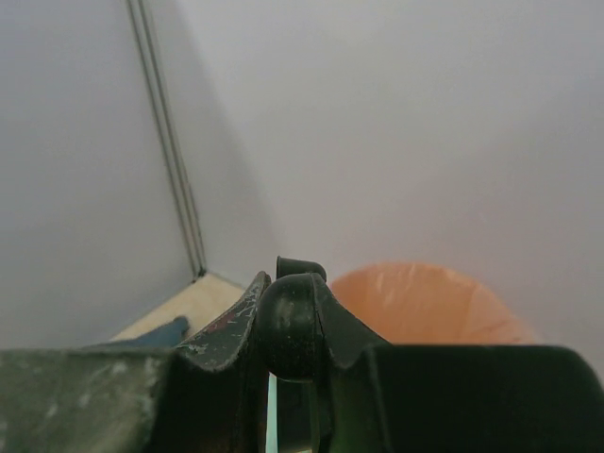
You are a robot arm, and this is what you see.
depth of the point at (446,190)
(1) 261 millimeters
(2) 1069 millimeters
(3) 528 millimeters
(3) 528 millimeters
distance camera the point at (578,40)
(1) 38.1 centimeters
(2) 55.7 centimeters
(1) 38.1 centimeters
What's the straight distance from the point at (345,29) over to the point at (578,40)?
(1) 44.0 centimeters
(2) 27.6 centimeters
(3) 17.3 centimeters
(2) 27.6 centimeters
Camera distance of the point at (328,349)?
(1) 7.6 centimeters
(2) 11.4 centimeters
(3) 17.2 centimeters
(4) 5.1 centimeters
(1) 7.6 centimeters
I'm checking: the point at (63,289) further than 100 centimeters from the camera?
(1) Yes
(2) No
(2) No
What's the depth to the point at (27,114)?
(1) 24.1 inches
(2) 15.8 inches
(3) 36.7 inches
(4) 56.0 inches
(1) 24.1 inches
